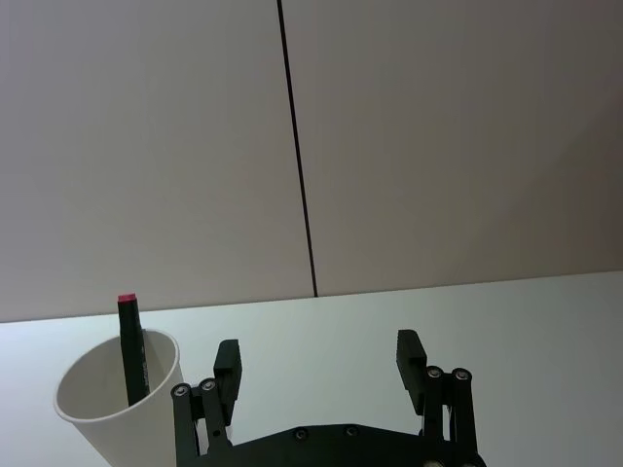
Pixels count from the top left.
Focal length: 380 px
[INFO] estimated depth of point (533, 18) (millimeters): 356
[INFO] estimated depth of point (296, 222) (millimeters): 469
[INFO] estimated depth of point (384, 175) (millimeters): 437
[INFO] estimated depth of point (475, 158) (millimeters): 424
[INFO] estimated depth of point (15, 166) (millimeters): 438
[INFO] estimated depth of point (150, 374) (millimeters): 336
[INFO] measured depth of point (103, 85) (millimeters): 395
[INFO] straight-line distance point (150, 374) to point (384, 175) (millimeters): 313
